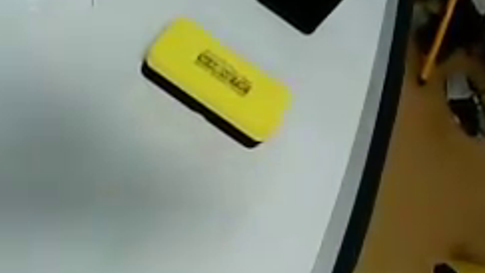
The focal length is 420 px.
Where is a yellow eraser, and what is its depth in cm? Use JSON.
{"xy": [190, 62], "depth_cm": 30.9}
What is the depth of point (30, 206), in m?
0.242
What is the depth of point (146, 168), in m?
0.282
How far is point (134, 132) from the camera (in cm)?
29.3
